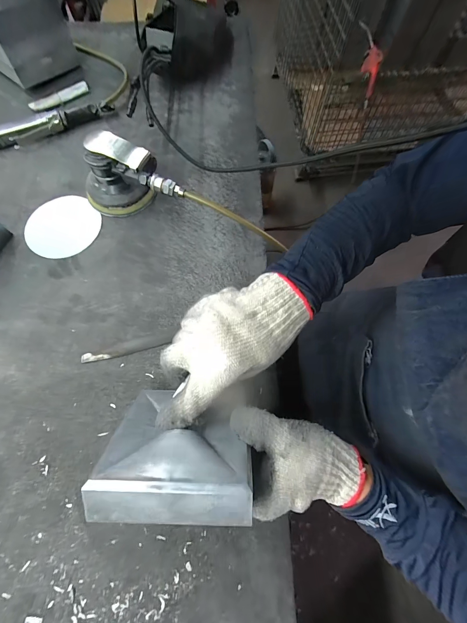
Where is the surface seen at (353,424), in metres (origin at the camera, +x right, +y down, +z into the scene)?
(0.177, 0.166, 0.401)

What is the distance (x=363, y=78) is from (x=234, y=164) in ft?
3.03

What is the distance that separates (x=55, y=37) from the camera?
1.752ft

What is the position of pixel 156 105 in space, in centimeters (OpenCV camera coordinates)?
(-15.3, -40.8, 54.1)

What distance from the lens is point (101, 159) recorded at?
0.38 m

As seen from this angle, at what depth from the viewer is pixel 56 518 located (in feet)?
1.00

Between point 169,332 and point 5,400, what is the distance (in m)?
0.22

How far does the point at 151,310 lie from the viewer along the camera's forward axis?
0.39m

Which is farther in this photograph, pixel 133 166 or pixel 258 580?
pixel 133 166

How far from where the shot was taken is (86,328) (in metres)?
0.38

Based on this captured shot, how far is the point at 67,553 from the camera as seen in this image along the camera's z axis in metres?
0.29

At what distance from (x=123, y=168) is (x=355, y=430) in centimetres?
49.6

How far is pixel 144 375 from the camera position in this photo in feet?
1.17

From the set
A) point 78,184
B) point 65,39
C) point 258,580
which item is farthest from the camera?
point 65,39

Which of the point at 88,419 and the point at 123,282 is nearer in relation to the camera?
the point at 88,419

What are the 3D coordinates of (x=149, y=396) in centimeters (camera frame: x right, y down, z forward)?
(-9.6, 9.7, 31.1)

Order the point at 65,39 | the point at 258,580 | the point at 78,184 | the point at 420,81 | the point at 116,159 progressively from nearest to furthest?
the point at 258,580 < the point at 116,159 < the point at 78,184 < the point at 65,39 < the point at 420,81

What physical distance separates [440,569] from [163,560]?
0.26 metres

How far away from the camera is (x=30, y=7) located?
0.47 metres

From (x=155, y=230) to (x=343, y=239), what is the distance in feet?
0.92

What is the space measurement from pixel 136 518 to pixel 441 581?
0.27 metres

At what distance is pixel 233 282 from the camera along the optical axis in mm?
402

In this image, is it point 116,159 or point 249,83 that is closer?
point 116,159
